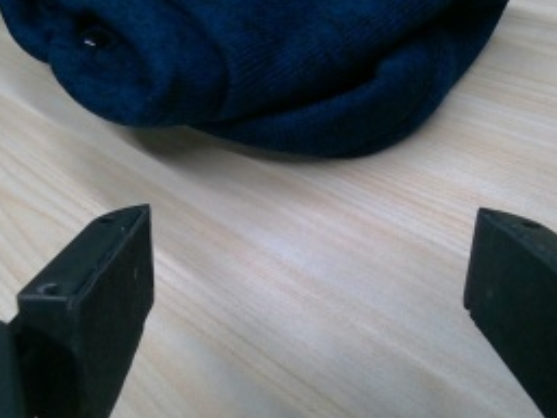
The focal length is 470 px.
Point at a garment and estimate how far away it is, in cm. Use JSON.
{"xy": [252, 42], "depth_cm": 15.2}
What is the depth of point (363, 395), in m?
0.12
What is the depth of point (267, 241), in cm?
15.3
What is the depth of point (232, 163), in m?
0.18
